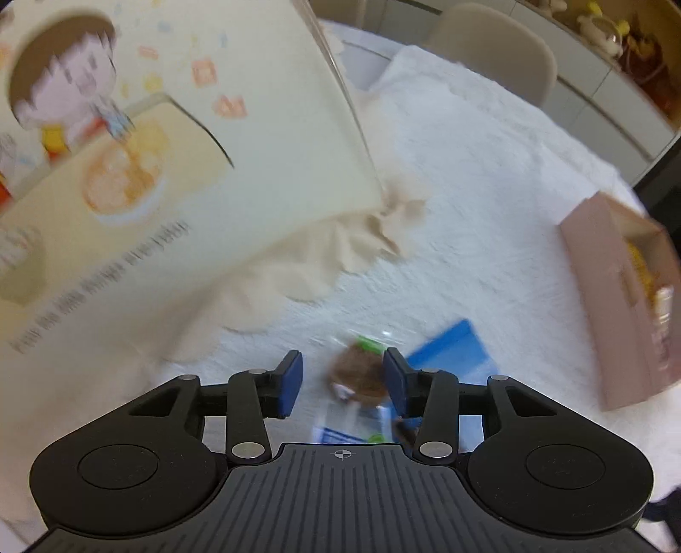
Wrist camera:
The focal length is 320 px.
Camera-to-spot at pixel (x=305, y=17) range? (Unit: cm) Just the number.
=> 12.9
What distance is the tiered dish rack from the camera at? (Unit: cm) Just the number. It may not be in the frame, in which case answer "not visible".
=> not visible
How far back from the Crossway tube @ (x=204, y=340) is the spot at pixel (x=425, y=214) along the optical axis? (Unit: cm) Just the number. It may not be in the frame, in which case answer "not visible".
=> not visible
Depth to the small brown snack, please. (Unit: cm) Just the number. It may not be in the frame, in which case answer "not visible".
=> 16.0
